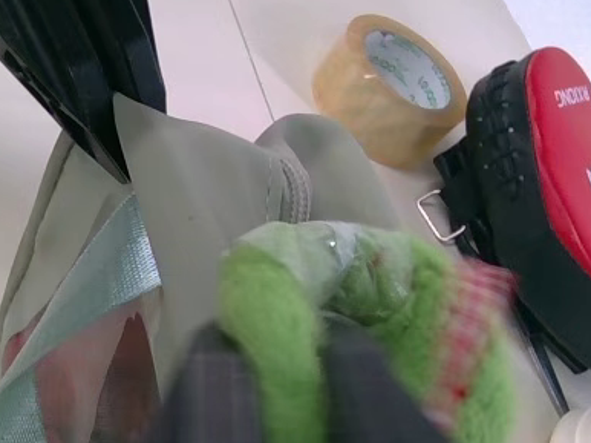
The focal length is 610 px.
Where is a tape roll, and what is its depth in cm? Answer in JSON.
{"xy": [385, 83], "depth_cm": 39.8}
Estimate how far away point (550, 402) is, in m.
0.382
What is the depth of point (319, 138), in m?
0.156
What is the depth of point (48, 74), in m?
0.135
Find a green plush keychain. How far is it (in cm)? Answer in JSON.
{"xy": [429, 305], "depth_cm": 9.8}
